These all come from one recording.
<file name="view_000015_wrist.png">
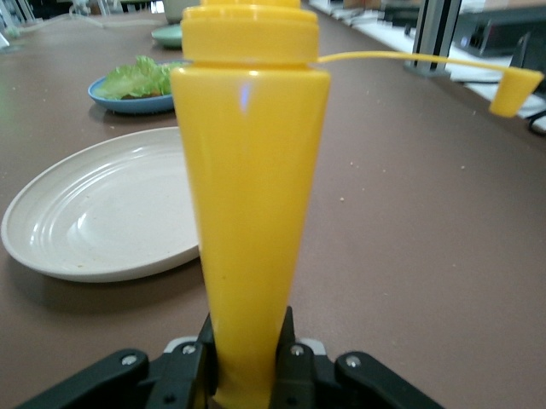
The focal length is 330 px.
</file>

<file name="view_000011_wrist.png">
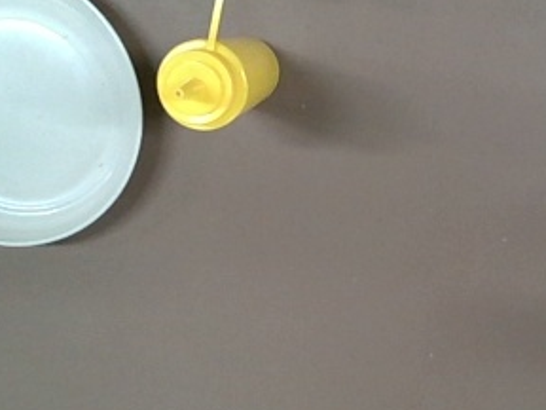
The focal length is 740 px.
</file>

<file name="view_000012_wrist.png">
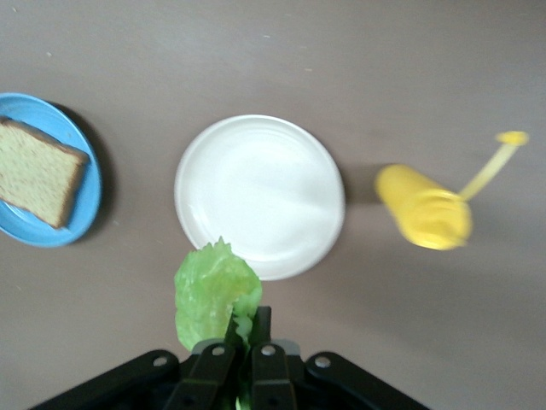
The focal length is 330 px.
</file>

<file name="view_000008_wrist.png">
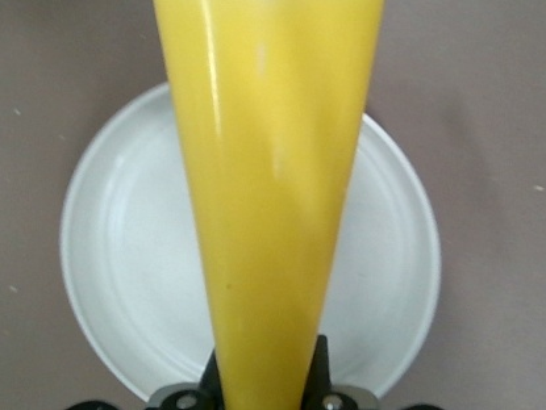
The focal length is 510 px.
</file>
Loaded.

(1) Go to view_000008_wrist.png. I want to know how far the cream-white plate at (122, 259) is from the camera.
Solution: 29.6 cm
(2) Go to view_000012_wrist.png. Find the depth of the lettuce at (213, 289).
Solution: 16.5 cm
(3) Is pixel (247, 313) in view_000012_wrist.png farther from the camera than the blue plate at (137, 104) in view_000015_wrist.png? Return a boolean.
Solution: False
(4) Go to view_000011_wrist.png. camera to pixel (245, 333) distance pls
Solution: 56.9 cm
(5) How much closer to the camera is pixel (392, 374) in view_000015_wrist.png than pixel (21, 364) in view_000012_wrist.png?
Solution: 44.7 cm
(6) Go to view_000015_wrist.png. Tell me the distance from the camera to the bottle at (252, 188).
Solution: 7.9 cm
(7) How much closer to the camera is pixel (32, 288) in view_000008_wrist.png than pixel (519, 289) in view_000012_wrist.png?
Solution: 6.7 cm
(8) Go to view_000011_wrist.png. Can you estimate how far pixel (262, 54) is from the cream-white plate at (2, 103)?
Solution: 20.0 cm
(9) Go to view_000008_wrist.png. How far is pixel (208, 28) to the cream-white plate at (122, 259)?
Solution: 23.4 cm
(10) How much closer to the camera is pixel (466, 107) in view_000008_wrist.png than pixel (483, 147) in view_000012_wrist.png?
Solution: 10.2 cm
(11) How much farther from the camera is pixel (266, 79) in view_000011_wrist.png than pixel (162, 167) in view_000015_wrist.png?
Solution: 15.8 cm
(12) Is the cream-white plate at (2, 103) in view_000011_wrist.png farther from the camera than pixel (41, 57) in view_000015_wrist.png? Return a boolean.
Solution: False
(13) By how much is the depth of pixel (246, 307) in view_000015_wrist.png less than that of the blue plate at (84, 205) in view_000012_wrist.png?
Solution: 32.9 cm
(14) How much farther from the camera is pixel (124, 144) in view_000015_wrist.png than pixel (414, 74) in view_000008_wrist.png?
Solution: 7.0 cm
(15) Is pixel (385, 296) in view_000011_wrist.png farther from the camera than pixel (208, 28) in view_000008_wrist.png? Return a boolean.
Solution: True
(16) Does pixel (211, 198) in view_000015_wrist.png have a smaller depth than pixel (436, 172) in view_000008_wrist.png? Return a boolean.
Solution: True
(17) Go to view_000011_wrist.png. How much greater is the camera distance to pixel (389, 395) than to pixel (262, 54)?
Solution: 8.4 cm
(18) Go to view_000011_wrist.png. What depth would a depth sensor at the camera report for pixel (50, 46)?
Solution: 53.4 cm
